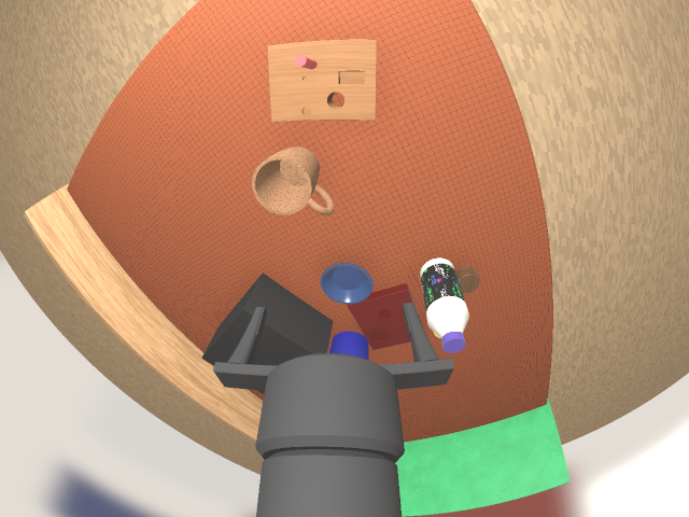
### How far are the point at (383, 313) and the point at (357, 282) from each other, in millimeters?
84 mm.

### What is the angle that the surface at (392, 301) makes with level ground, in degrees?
0°.

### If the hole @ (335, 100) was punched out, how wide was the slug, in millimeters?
21 mm.

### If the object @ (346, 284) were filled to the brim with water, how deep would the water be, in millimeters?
17 mm.

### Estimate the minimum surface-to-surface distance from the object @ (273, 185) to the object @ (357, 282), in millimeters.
98 mm.

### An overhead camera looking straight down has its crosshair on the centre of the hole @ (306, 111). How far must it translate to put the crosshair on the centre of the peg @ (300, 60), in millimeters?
58 mm.

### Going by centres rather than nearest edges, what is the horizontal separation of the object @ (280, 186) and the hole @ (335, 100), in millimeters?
113 mm.

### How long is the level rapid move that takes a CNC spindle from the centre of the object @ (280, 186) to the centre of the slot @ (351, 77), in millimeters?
146 mm.

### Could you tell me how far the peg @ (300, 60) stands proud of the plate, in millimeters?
52 mm.

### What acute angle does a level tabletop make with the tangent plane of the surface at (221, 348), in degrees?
0°.

